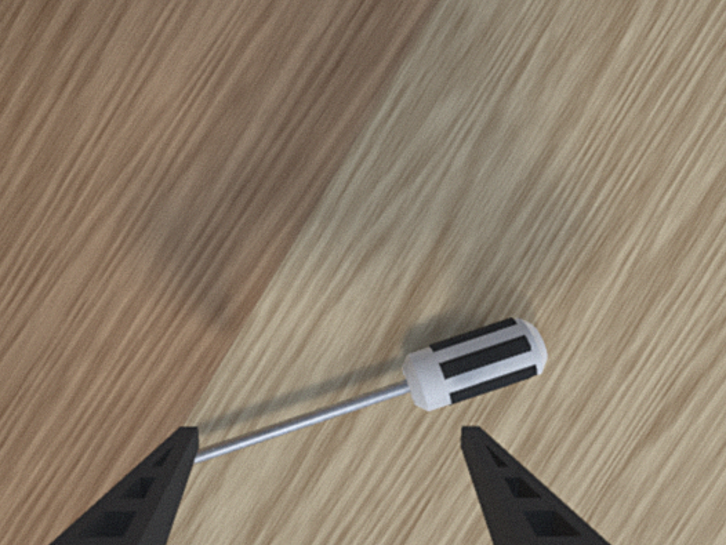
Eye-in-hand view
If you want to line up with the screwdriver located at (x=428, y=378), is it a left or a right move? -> Right
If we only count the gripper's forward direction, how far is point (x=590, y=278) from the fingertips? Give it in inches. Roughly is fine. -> About 2 inches
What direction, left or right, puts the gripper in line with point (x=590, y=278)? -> Right
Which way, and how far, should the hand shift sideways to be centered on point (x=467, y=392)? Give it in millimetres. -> Right: 40 millimetres
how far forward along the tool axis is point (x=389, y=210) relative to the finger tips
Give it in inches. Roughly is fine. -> About 2 inches
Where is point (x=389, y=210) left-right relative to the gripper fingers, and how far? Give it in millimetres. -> Right: 19 millimetres
